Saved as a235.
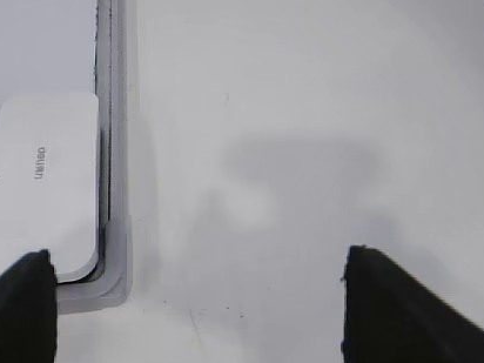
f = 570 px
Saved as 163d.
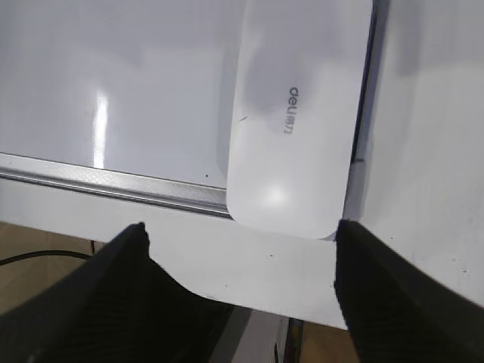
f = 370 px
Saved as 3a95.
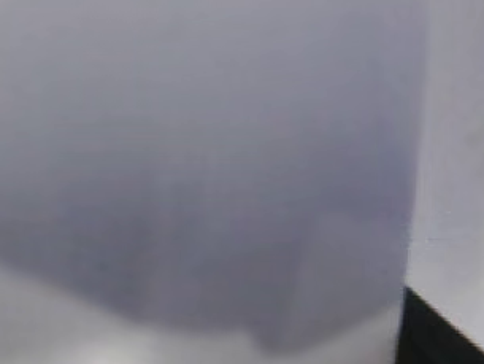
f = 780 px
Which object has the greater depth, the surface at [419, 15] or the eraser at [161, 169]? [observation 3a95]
surface at [419, 15]
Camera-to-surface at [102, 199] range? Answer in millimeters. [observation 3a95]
93
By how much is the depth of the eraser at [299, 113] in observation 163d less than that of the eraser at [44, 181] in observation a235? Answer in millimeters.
130
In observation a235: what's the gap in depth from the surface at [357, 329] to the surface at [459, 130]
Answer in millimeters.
293
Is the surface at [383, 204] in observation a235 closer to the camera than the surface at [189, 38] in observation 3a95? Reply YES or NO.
NO
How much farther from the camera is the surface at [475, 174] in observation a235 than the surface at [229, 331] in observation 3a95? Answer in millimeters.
285
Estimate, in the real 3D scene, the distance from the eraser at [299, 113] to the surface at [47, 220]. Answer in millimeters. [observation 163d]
208
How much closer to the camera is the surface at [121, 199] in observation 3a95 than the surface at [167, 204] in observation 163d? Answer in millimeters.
154
